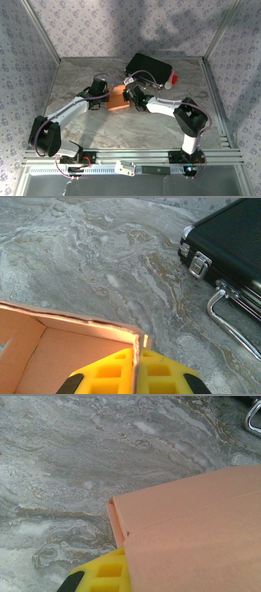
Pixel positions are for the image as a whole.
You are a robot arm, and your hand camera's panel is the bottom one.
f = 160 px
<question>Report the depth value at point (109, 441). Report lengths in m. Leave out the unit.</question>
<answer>0.219</answer>
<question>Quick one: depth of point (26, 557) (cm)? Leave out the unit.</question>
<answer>18.3</answer>
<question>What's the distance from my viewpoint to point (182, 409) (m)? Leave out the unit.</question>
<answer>0.240</answer>
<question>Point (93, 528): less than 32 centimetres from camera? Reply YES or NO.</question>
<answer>YES</answer>
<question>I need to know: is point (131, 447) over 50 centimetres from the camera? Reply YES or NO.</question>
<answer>NO</answer>
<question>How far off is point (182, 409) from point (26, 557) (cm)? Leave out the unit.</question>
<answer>28.8</answer>
